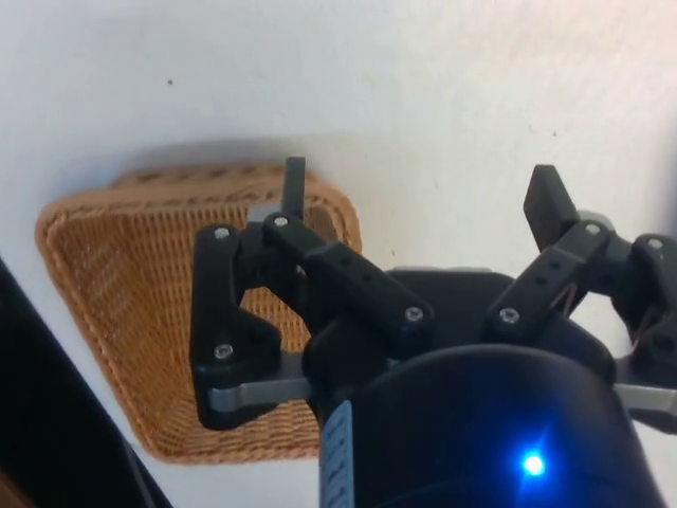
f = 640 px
Which is at a greater distance from the camera, the surface at x=303, y=437 or the surface at x=185, y=125? -> The surface at x=303, y=437
Find the depth of the surface at x=158, y=455. -> Around 56.0 cm
Which of these two is further from the camera: the basket near x=116, y=306, the surface at x=52, y=115? -> The basket near x=116, y=306
Find the distance between the surface at x=158, y=455 and the basket near x=116, y=306. -> Around 16.1 cm
So how far away from us is the surface at x=371, y=167 in this picture? -> Around 44.1 cm
What's the depth to the surface at x=589, y=170? -> Around 45.0 cm
Checking: how far is the surface at x=371, y=167 from the surface at x=303, y=437? -> Around 26.4 cm
